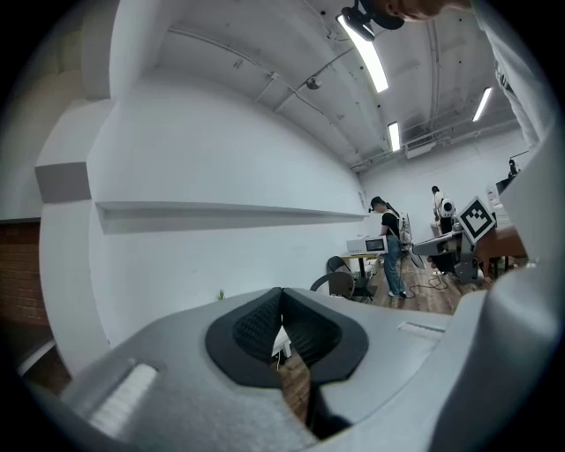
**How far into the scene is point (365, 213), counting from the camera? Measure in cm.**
It's roughly 356.9 cm from the lens.

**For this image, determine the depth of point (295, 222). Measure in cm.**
Somewhere near 161.6 cm.

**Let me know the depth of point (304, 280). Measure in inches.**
Close to 58.2 in.

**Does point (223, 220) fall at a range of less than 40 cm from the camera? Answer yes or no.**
No

